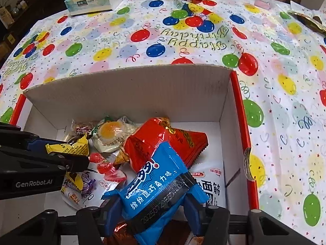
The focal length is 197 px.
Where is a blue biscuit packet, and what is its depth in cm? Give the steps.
Location: (154, 184)
Opposite edges: (126, 222), (187, 169)
Apparent size = √((187 - 126)² + (222 - 169)²) = 81 px
Actual size ≈ 6.0 cm
Depth = focal length × actual size / apparent size = 197 × 6.0 / 81 = 14.6 cm
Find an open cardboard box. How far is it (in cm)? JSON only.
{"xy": [128, 90], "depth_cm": 23.0}
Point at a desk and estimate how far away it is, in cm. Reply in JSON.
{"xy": [285, 87], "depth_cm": 28.2}
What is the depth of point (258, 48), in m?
0.324
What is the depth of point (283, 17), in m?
0.360
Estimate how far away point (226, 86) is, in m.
0.207
